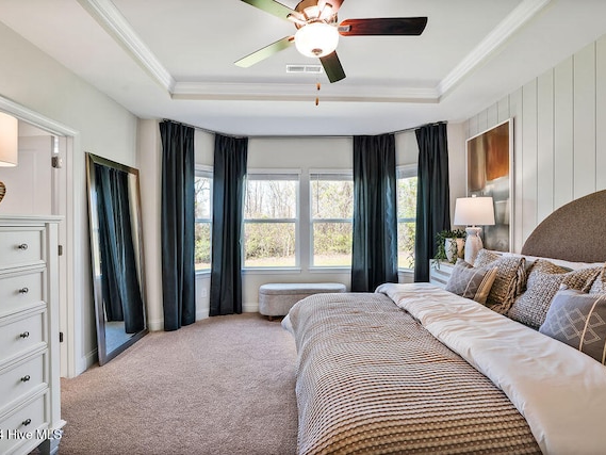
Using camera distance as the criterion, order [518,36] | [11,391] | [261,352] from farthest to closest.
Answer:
[261,352] → [518,36] → [11,391]

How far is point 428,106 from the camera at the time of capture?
342 centimetres

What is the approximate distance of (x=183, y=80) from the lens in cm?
314

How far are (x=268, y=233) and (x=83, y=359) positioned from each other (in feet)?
8.44

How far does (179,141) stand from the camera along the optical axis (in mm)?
3889

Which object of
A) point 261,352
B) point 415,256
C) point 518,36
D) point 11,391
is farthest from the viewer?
point 415,256

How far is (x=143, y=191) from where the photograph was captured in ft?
12.4

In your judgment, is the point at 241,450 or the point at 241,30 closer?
the point at 241,450

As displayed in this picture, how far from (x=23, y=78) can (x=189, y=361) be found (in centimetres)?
250

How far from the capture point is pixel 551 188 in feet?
8.55

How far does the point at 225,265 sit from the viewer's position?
14.4ft

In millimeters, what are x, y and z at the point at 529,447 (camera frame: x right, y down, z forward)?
(685, 663, 964)

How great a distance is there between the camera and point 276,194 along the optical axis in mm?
4649

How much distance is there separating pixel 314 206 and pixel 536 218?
8.69 ft

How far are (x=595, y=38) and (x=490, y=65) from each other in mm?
627

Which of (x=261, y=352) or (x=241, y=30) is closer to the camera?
(x=241, y=30)

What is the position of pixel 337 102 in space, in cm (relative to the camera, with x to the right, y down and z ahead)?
(35, -129, 331)

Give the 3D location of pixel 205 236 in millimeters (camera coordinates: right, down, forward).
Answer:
(-1352, 118, 4408)

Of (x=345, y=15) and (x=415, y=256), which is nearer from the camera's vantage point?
(x=345, y=15)

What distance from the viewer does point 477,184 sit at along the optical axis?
12.0 feet

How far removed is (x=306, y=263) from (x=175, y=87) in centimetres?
275

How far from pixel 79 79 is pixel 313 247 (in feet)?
10.6

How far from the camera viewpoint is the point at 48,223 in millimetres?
1738
